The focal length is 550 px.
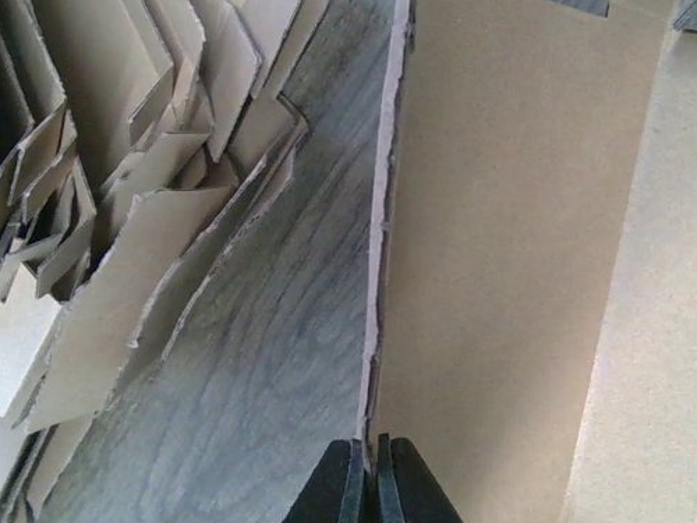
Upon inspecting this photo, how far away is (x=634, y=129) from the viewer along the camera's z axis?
0.587 ft

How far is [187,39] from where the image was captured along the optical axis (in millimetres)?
270

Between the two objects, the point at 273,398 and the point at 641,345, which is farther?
the point at 273,398

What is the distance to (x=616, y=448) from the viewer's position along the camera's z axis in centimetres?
19.1

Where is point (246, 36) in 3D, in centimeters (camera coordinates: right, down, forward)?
(-4.8, -10.5, 25.8)

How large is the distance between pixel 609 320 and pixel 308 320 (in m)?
0.145

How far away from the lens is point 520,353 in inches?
6.90

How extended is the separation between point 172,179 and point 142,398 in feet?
0.541

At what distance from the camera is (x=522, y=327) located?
0.569 ft

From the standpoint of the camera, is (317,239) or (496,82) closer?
(496,82)

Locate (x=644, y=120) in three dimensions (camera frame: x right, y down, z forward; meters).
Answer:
(0.099, -0.047, 0.179)

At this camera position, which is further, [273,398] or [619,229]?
[273,398]

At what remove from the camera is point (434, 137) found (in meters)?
0.146

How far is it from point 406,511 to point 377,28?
22.2cm

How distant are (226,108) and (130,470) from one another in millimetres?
270

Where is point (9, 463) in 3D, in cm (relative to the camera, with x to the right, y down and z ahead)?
(-24.4, 14.5, 39.4)

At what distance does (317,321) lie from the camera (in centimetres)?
27.7

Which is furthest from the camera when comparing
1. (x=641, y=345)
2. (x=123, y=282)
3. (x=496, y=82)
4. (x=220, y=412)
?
(x=220, y=412)

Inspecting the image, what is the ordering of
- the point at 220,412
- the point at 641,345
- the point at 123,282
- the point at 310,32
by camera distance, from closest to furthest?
1. the point at 641,345
2. the point at 310,32
3. the point at 123,282
4. the point at 220,412

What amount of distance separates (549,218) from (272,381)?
18.4 centimetres

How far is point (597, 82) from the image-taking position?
17.0 cm

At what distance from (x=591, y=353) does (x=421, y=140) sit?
0.105 metres

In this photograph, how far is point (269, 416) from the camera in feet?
0.993
